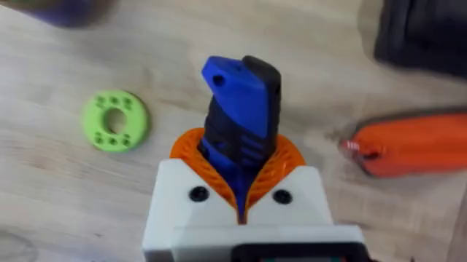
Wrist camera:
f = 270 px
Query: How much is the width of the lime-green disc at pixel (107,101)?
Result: 9.1 cm.
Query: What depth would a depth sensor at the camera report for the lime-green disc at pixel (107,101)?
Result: 37.6 cm.
